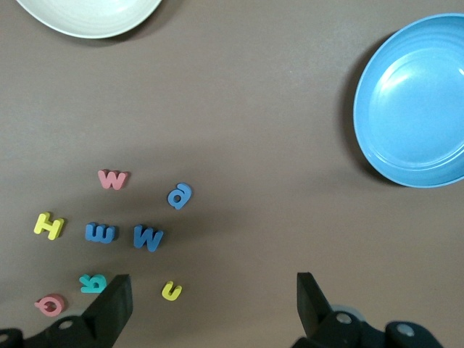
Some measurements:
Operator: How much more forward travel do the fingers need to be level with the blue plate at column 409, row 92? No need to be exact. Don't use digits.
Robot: Nineteen centimetres.
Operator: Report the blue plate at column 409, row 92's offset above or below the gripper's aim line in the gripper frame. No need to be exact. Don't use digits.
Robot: Up: fourteen centimetres.
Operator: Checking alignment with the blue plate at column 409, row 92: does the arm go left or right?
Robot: Right.
